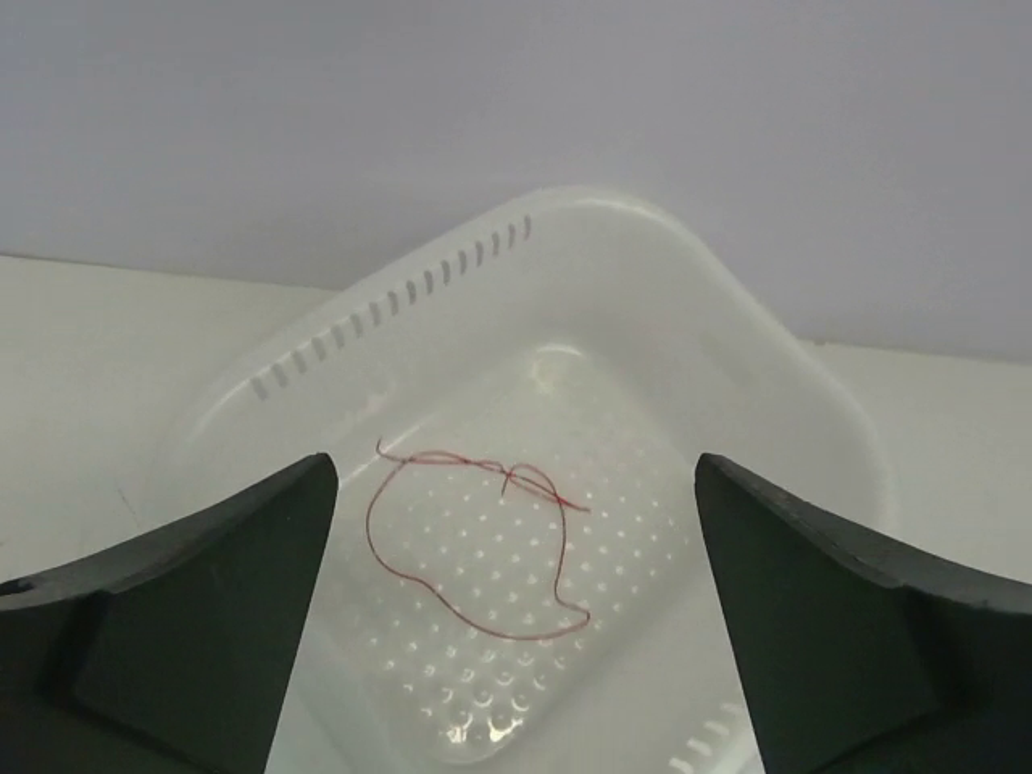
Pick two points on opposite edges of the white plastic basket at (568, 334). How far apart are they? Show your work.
Real size ≈ 34.3 cm
Edge pixels: (302, 703), (799, 345)
Size in the image = sqrt((799 - 302)^2 + (703 - 345)^2) = 613 px
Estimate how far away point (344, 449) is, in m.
0.424
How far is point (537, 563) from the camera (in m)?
0.444
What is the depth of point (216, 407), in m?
0.311
